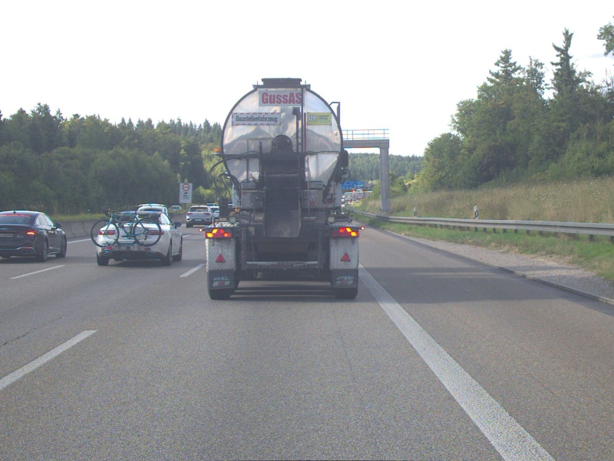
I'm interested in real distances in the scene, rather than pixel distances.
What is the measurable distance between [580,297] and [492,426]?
13570 mm

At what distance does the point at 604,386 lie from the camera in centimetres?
1121

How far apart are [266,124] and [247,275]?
96.1 inches

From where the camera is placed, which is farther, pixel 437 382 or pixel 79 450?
pixel 437 382

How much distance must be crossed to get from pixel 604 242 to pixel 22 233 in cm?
1523

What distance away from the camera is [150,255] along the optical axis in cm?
3164

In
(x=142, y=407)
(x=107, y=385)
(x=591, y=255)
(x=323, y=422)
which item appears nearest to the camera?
(x=323, y=422)

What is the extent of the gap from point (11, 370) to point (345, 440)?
4.77 metres

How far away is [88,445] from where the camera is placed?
27.6 ft

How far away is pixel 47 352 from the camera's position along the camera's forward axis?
45.0 ft

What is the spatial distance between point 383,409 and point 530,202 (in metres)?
50.5

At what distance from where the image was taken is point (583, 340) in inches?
589

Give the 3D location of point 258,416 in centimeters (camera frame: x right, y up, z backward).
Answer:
(-35, -134, -953)

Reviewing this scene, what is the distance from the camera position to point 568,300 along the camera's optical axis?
2079 cm

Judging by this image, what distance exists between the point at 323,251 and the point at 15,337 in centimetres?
661

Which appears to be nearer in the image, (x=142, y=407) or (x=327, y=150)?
(x=142, y=407)

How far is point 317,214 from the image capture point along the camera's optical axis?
20749 mm

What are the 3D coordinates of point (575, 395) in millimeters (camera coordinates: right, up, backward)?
(2172, -1329, -10650)

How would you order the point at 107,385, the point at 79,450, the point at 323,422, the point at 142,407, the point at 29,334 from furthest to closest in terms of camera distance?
the point at 29,334 > the point at 107,385 > the point at 142,407 > the point at 323,422 > the point at 79,450

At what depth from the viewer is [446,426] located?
30.2 feet

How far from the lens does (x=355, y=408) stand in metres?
9.88

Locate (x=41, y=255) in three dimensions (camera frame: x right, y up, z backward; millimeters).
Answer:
(-6976, -649, -34565)
